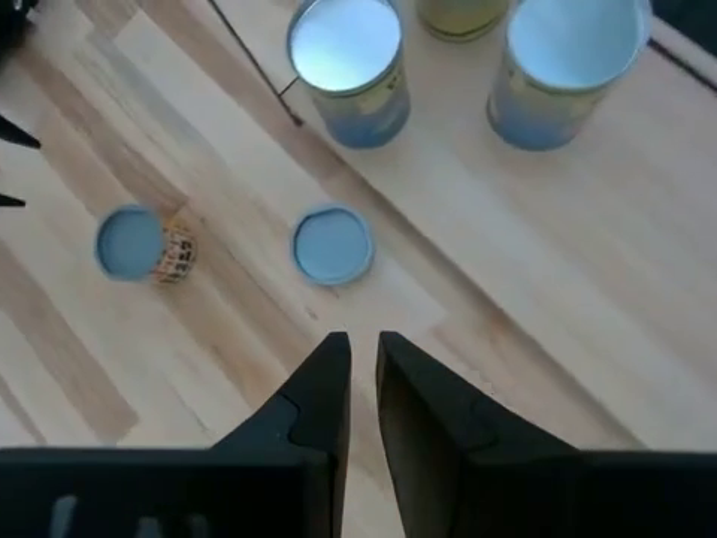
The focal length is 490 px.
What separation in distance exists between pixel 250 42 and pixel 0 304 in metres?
0.364

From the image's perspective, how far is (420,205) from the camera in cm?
35.9

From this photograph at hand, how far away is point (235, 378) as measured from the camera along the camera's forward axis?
413 mm

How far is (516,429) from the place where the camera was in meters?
0.064

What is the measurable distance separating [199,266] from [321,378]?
0.380 metres

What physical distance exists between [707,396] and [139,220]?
42.7 centimetres

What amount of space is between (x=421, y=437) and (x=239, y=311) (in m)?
0.364

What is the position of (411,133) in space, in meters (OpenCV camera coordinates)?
(0.040, -0.103, 0.367)

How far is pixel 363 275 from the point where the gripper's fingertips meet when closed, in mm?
297

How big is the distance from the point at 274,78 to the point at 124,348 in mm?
290

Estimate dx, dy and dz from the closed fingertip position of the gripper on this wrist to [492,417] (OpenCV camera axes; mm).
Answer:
(16, 2, -42)

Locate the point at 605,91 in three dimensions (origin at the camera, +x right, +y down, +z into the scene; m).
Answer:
(0.130, -0.094, 0.263)

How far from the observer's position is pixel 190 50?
1.505 ft

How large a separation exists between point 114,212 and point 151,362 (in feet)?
0.460

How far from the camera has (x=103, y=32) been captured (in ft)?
1.564

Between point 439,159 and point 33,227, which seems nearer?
point 439,159

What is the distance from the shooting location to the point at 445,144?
1.189 feet

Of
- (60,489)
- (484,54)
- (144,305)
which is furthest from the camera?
(144,305)

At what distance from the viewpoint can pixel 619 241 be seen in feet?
1.107

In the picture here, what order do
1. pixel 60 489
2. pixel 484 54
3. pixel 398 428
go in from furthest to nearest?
pixel 484 54 > pixel 398 428 > pixel 60 489

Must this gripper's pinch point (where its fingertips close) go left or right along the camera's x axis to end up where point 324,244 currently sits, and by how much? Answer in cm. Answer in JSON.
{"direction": "left", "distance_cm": 3.0}

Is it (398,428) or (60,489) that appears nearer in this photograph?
(60,489)

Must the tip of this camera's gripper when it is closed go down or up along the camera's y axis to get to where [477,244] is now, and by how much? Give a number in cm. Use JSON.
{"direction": "up", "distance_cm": 3.7}

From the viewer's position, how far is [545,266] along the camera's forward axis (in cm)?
34.3

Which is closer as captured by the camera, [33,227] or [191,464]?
[191,464]

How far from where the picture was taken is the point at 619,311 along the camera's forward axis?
0.333 m

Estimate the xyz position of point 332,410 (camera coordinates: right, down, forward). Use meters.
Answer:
(-0.004, 0.020, 0.068)
